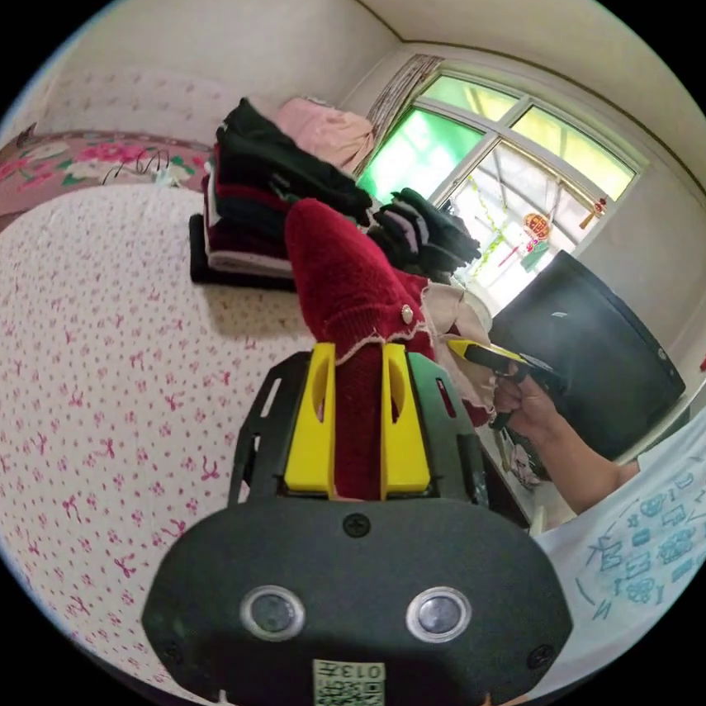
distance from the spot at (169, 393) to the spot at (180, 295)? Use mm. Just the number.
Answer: 221
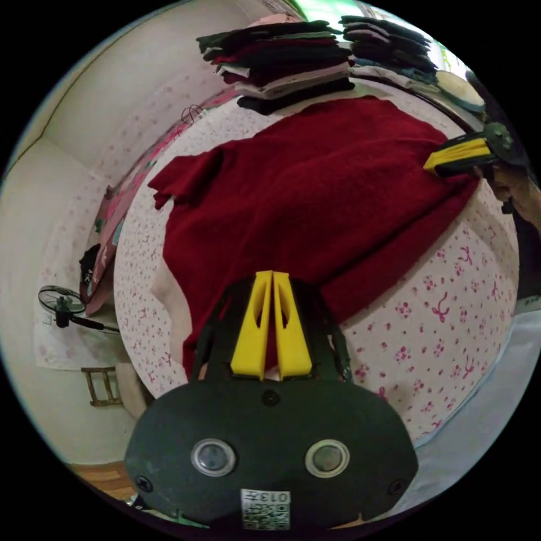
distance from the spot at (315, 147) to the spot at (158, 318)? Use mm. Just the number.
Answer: 447
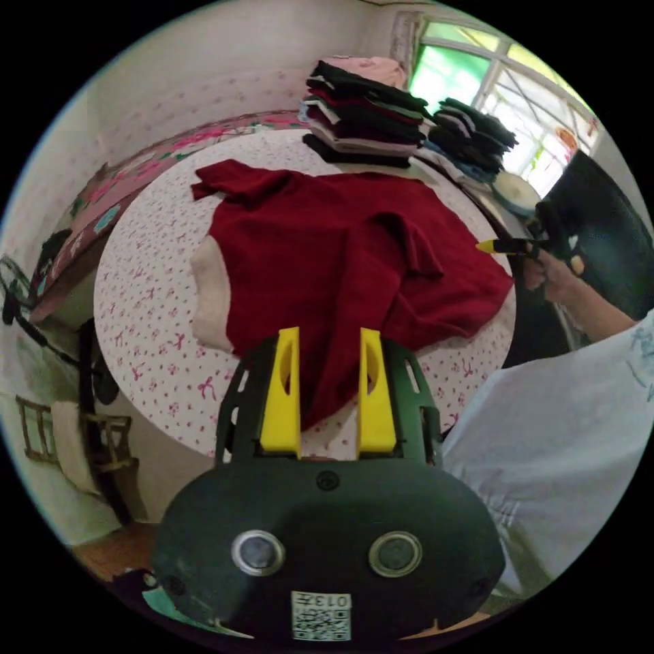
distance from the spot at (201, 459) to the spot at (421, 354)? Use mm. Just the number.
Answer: 369
